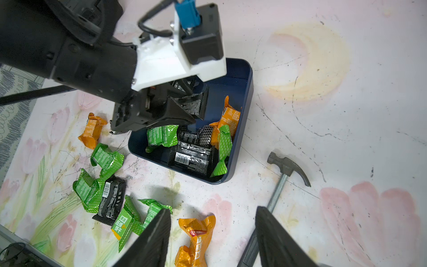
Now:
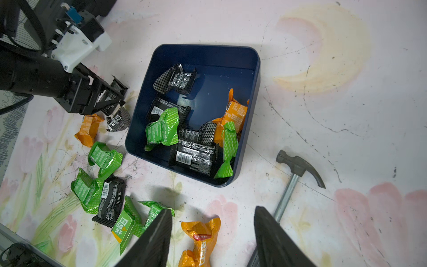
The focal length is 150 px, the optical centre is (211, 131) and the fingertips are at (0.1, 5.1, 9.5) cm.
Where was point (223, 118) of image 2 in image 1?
[219, 122]
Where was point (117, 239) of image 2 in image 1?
[117, 237]
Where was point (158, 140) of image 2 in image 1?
[159, 142]
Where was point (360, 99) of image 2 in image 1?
[342, 107]
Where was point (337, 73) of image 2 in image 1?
[322, 84]
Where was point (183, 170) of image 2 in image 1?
[181, 170]
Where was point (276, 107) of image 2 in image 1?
[267, 113]
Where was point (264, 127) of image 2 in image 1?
[256, 131]
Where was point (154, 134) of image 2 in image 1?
[155, 136]
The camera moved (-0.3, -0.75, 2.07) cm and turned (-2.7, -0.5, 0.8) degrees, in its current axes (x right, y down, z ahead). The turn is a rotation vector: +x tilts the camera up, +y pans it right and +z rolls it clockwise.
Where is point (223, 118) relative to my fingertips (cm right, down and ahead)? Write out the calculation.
Match in image 1: (219, 122)
Lens distortion: small
With the camera's turn undone = (219, 122) rotated by (2.7, 0.5, -0.8) degrees = (220, 115)
Disparity in x = 220 - 223 = -3 px, too small to triangulate
Depth ≈ 24.2 cm
Right of the camera ≈ 2.0 cm
Down from the camera ≈ -1.9 cm
Offset = (right, down, depth) - fingertips = (2.0, -1.9, 24.2) - (0.1, 5.1, 9.5) = (1.9, -7.0, 14.7) cm
Between the fingers? no
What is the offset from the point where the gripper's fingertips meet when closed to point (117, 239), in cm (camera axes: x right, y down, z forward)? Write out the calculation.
Match in image 1: (117, 237)
Lens distortion: small
With the camera's turn undone = (117, 237) rotated by (2.7, 0.5, -0.8) degrees = (123, 227)
Disparity in y = 227 - 239 = -12 px
Pixels from centre = 227 - 131 = 96 px
Depth = (focal length * move down - pixels from centre * move ahead) / disparity = (150 * (-0.75) - 96 * 2.07) / (-12) = (-112.5 - 198.72) / (-12) = -311.22 / (-12) = 25.9 cm
Right of the camera ≈ -16.2 cm
Down from the camera ≈ 17.6 cm
Offset = (right, down, depth) - fingertips = (-16.2, 17.6, 25.9) - (0.1, 5.1, 9.5) = (-16.3, 12.5, 16.4) cm
Between the fingers? no
